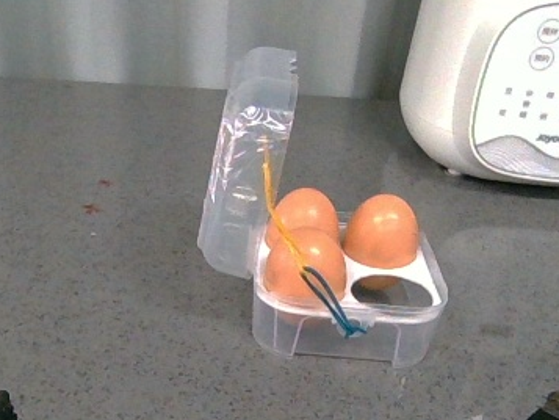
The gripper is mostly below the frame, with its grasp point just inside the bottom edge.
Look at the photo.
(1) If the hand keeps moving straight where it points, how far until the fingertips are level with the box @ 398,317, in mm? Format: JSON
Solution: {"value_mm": 176}
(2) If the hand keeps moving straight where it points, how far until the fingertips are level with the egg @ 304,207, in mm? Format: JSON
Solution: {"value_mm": 239}
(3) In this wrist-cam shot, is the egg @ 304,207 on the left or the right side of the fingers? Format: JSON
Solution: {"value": "right"}
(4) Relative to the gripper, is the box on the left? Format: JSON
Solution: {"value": false}
